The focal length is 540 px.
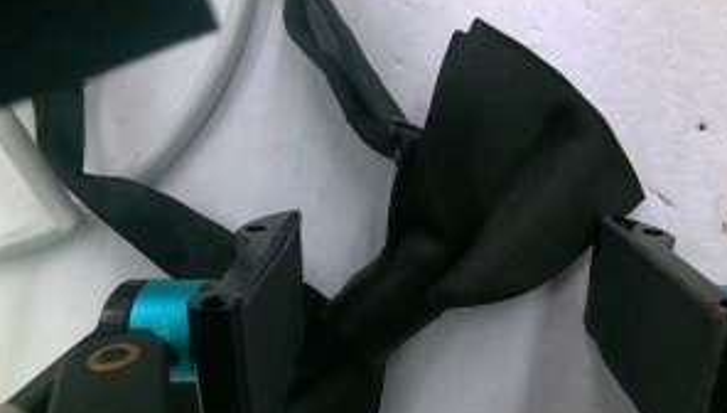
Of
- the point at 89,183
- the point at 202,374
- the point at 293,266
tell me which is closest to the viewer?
the point at 202,374

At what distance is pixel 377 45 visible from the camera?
0.386 ft

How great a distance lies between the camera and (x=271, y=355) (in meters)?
0.074

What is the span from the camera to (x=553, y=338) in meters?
0.104

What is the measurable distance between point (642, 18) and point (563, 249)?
0.188 ft

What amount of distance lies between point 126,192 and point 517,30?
0.089 meters

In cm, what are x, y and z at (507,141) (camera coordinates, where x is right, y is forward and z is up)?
(2.5, 9.2, 1.1)

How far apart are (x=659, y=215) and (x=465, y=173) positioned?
42mm

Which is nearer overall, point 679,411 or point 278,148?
point 679,411

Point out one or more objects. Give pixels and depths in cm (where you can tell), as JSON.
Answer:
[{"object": "black bow tie", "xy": [465, 212]}, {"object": "white wire ring", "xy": [33, 178]}, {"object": "thin black strap", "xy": [335, 57], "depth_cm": 11.1}]

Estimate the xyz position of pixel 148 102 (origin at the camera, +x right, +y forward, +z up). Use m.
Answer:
(-0.047, 0.121, 0.023)

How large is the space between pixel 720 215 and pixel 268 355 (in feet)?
0.299

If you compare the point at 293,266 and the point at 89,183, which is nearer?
the point at 293,266

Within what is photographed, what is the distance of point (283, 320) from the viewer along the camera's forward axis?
80mm

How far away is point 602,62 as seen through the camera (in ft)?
0.360

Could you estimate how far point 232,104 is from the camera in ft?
0.396

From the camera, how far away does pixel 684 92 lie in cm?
10.6

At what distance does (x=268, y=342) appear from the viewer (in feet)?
0.240
